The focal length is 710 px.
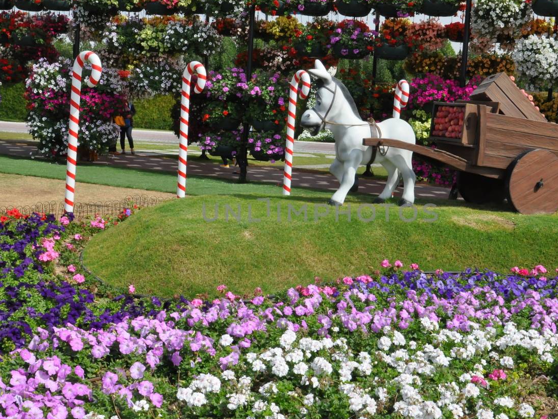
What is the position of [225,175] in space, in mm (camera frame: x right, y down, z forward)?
(-1105, -709, 14982)

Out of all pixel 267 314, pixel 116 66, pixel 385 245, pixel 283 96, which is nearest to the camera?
pixel 267 314

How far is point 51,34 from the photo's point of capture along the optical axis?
61.0 feet

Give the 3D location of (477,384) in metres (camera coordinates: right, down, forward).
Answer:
(1.11, 0.98, 3.95)

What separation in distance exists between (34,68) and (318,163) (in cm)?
756

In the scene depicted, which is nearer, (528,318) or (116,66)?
(528,318)

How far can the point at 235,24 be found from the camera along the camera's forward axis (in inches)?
641

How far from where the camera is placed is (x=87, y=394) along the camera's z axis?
371cm

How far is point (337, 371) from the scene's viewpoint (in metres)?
4.09

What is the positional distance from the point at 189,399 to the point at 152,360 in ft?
1.74

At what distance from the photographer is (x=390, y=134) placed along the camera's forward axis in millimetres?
8511

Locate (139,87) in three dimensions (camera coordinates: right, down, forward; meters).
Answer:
(-3.11, -2.73, 16.10)

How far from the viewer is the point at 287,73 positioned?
621 inches

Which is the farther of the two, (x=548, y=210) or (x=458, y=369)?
(x=548, y=210)

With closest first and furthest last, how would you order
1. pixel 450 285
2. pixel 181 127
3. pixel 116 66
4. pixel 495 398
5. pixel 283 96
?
1. pixel 495 398
2. pixel 450 285
3. pixel 181 127
4. pixel 283 96
5. pixel 116 66

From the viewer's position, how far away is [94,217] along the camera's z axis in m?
8.52

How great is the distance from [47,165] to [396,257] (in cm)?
964

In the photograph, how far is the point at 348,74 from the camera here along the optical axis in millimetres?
15483

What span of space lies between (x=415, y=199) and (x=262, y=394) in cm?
620

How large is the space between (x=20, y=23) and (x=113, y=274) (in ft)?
46.9

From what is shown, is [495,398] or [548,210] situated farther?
[548,210]

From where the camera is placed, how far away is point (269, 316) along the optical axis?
494cm

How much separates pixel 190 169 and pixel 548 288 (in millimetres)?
10845
